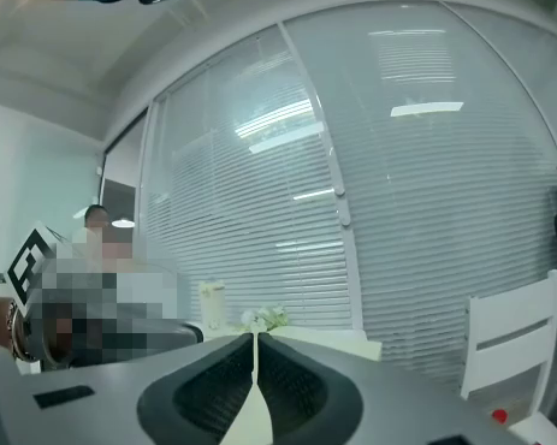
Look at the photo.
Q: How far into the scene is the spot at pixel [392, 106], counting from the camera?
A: 22.1 inches
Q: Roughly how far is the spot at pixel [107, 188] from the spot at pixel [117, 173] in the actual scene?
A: 7.7 inches
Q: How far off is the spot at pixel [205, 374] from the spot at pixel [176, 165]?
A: 41.6 inches
